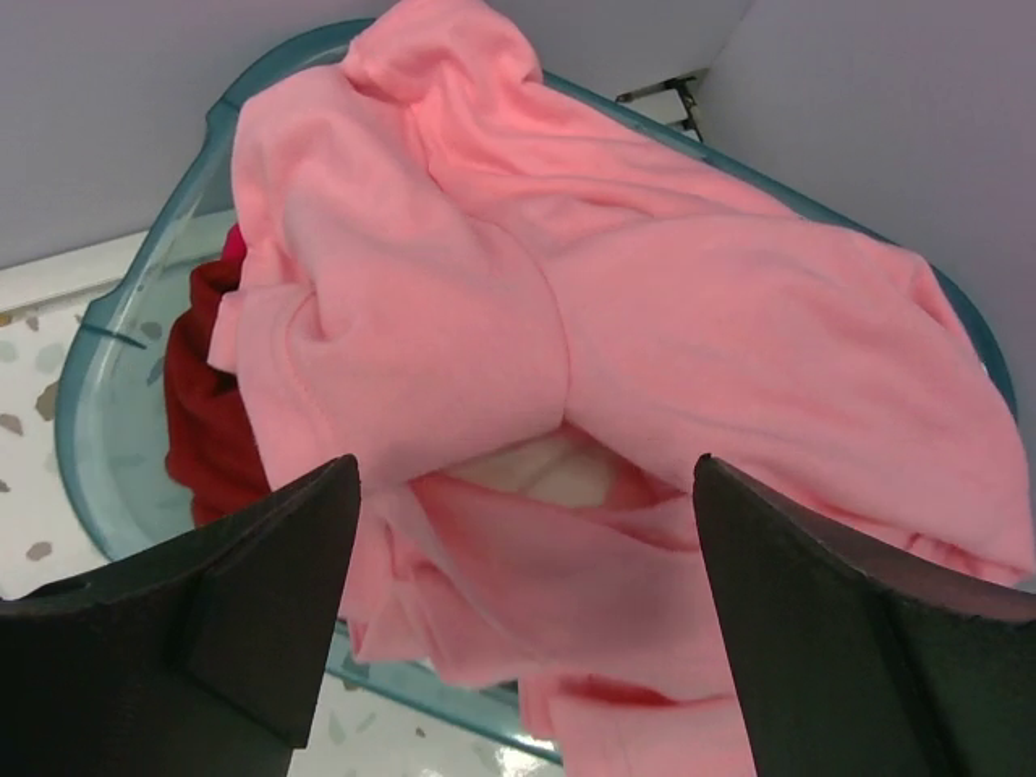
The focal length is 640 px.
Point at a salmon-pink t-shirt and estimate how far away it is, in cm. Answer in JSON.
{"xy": [648, 324], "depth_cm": 19.1}
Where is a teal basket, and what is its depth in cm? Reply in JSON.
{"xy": [122, 373], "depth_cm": 23.0}
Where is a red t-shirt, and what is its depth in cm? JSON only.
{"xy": [203, 407], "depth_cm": 22.8}
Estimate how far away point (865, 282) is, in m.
0.210
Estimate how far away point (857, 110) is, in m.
0.314
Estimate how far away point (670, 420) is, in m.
0.186
